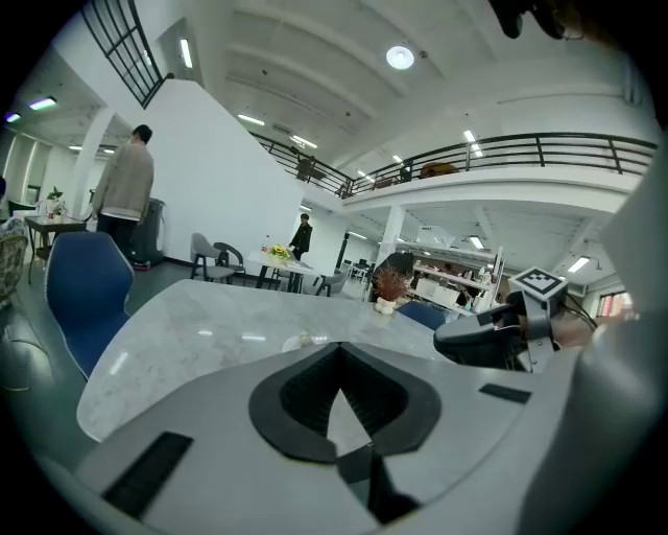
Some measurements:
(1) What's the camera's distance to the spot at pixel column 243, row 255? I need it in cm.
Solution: 276.2
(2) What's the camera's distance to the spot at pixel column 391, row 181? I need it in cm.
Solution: 391.4
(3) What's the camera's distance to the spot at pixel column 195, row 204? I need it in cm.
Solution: 216.3
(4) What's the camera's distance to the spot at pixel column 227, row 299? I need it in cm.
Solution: 49.6
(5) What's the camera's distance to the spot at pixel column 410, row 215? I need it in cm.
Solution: 411.9
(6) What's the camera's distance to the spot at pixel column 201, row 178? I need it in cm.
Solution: 211.8
